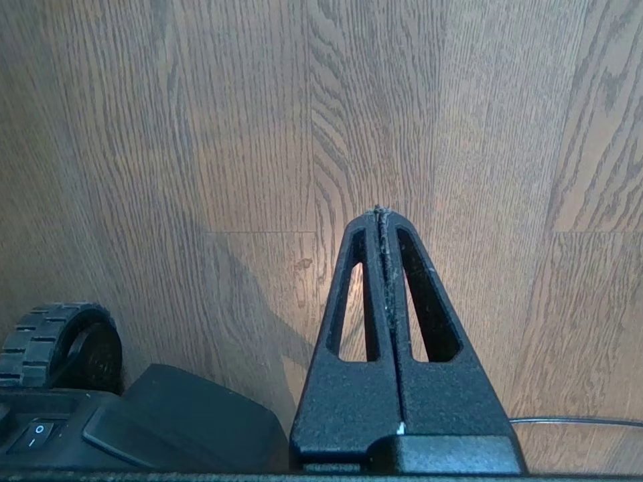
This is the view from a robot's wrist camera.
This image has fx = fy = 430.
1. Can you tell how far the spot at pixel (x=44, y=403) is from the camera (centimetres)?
36.6 cm
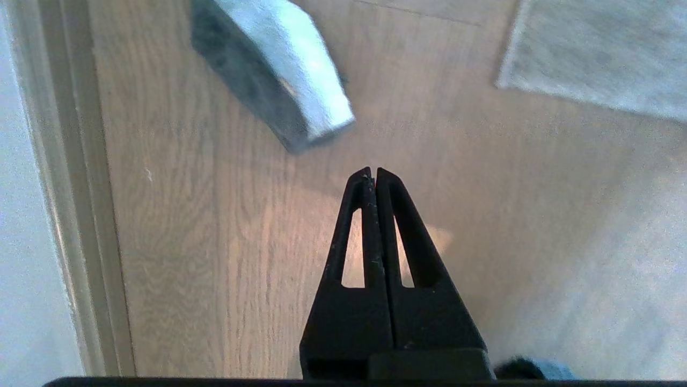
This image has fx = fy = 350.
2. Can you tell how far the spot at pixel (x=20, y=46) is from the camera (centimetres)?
26.9 cm
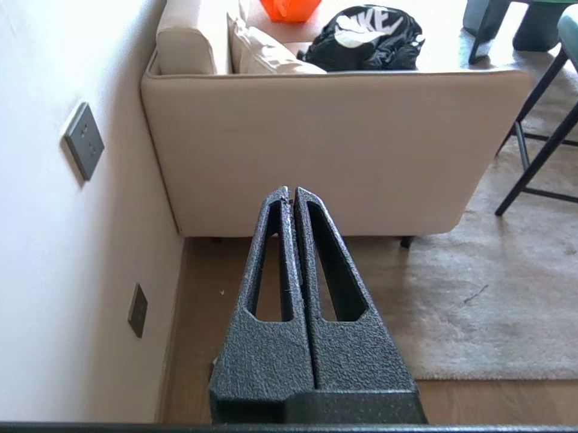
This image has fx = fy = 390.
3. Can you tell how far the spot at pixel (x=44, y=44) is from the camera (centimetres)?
45.0 cm
